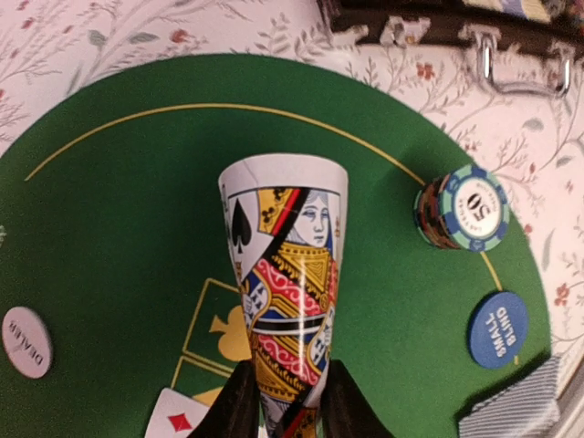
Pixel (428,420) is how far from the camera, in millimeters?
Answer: About 143 millimeters
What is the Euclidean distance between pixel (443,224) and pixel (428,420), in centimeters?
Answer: About 11.8 centimeters
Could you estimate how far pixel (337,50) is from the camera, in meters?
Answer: About 0.170 meters
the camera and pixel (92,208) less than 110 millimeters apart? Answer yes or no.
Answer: No
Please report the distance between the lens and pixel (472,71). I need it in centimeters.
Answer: About 17.2 centimeters
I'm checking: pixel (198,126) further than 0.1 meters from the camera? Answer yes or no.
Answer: Yes
